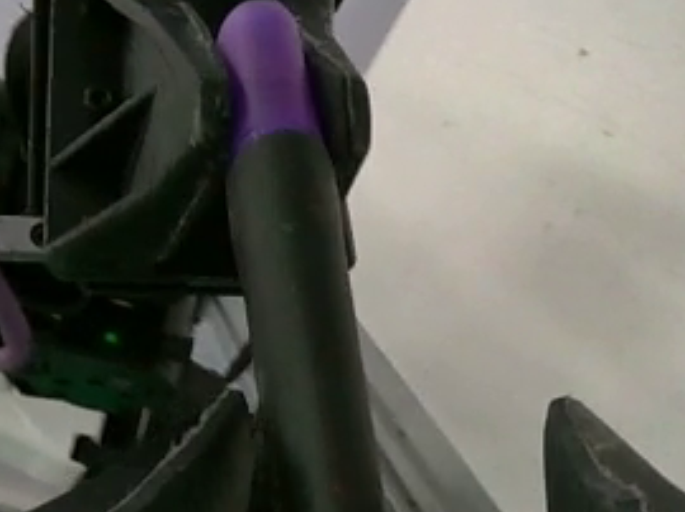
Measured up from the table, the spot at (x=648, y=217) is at 0.0 cm.
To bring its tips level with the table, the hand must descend 22.2 cm.
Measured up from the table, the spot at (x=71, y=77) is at 26.6 cm.
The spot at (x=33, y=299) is 23.2 cm above the table.
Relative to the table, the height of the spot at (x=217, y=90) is 25.8 cm.
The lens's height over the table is 30.2 cm.
